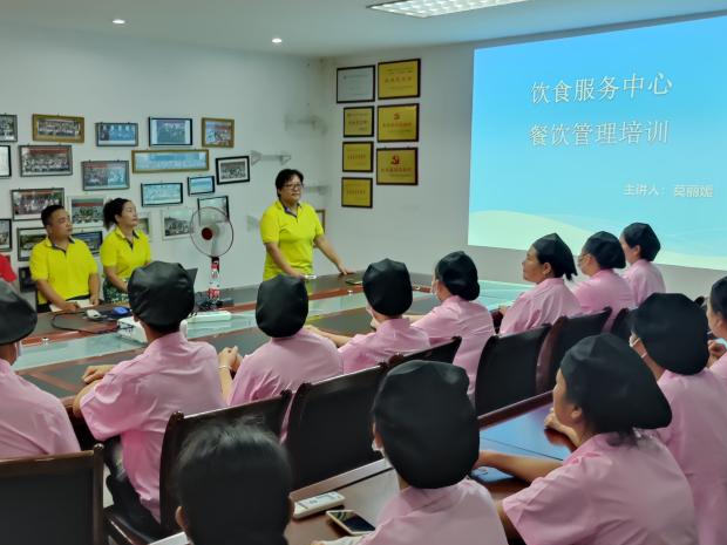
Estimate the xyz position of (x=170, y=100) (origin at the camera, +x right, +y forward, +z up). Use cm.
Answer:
(-173, 676, 155)

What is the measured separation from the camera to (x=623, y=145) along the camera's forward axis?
641cm

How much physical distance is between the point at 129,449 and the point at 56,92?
440cm

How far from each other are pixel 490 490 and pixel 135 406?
111 centimetres

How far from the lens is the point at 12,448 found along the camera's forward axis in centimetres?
202

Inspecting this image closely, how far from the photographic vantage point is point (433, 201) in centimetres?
762

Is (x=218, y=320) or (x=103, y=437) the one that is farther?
(x=218, y=320)

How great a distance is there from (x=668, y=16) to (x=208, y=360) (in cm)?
489

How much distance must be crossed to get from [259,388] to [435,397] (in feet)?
4.47

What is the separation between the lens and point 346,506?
1.96 m

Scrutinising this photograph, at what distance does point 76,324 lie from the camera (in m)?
3.79

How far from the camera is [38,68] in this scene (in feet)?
19.2

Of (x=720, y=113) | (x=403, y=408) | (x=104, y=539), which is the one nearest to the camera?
(x=403, y=408)

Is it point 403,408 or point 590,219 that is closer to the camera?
point 403,408

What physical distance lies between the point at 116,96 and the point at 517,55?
11.5 feet

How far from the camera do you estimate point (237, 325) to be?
13.1 ft

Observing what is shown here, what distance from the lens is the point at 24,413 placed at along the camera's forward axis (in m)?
2.03

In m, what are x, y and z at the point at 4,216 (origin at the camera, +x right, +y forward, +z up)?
(-2.81, 5.77, 0.44)

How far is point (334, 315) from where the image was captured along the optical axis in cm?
430

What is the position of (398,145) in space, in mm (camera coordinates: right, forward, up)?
(329, 7748, 1261)

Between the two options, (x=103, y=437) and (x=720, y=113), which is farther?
(x=720, y=113)

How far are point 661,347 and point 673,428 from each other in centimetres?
22

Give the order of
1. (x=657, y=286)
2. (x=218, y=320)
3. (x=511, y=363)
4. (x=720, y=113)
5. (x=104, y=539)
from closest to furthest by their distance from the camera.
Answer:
(x=104, y=539) → (x=511, y=363) → (x=218, y=320) → (x=657, y=286) → (x=720, y=113)
